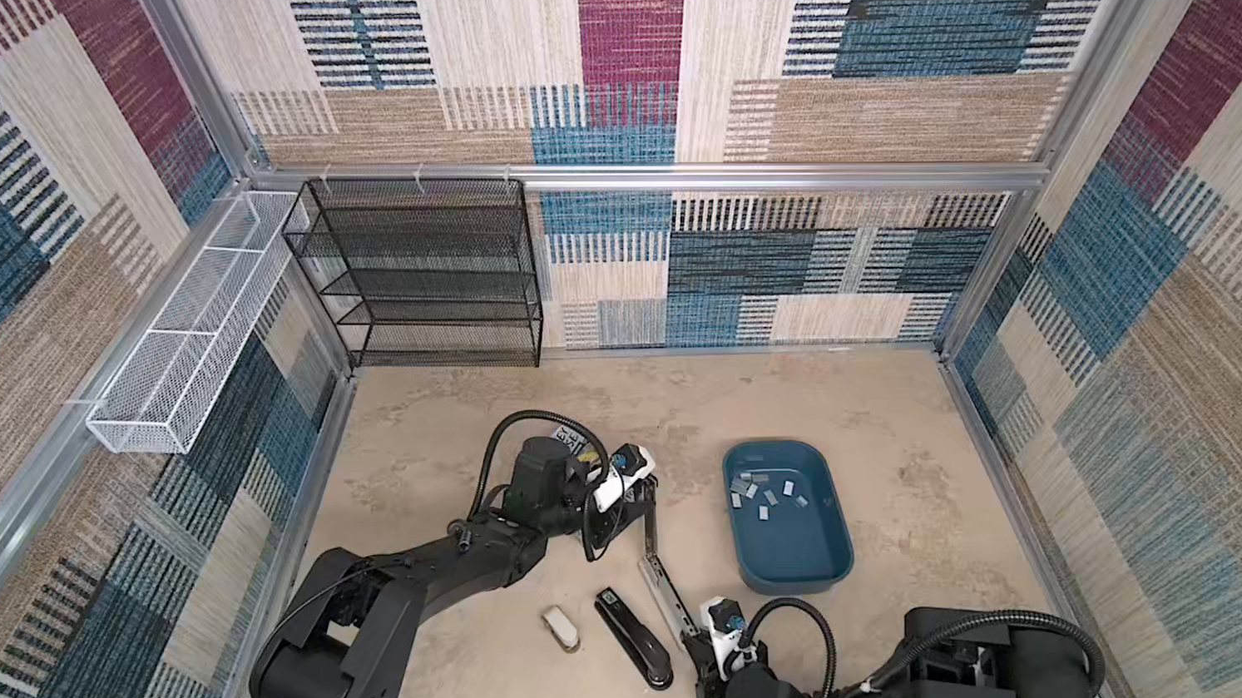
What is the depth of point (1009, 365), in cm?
108.8
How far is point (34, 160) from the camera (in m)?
0.615
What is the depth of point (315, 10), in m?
0.794
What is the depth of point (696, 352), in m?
1.276
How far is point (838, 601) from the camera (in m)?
0.898
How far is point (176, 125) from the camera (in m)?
0.822
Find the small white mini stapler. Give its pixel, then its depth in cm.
(558, 623), 86.3 cm
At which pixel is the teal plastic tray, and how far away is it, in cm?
(791, 523), 97.9 cm
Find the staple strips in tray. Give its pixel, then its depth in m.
(746, 483), 1.030 m
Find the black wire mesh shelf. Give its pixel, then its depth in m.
(412, 272), 1.126 m
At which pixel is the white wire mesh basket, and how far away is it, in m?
(156, 402), 0.714 m
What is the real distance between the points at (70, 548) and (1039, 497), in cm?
129.8
